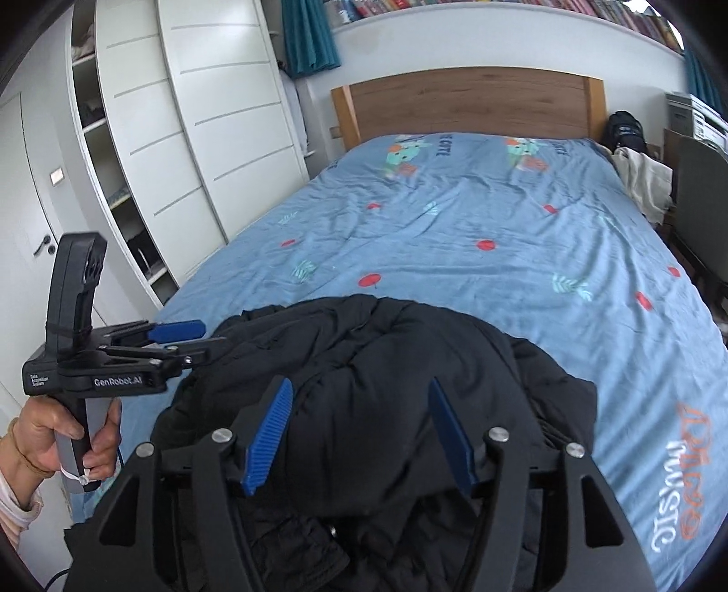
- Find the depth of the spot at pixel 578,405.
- 18.2 centimeters.
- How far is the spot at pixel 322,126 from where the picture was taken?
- Close to 159.4 centimeters.
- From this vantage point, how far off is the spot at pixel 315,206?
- About 99.8 centimeters.
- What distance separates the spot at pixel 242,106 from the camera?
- Its depth is about 108.2 centimeters.
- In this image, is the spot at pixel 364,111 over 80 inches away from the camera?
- no
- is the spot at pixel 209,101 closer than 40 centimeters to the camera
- no
